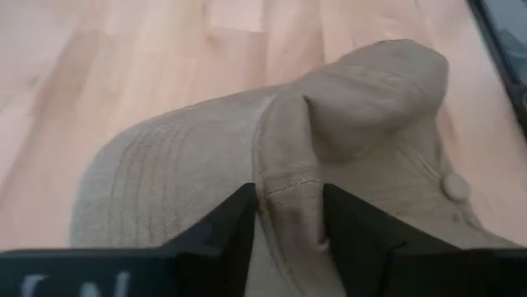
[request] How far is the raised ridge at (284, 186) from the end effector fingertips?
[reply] 0.016 m
